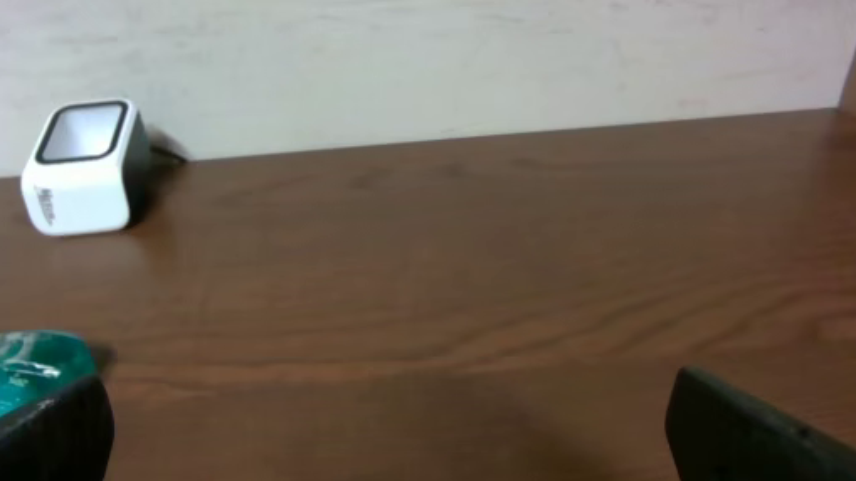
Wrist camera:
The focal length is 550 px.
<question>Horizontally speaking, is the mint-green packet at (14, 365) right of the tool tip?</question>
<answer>No.</answer>
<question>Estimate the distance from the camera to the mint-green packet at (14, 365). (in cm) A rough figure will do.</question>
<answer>About 29 cm.</answer>
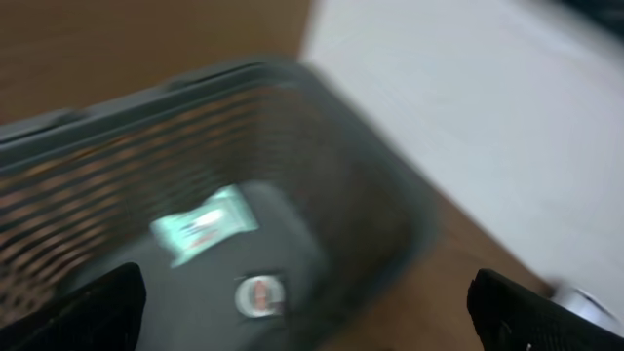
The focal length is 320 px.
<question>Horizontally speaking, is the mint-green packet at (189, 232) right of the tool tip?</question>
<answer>No.</answer>
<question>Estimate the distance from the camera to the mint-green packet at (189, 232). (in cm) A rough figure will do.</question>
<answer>About 48 cm.</answer>
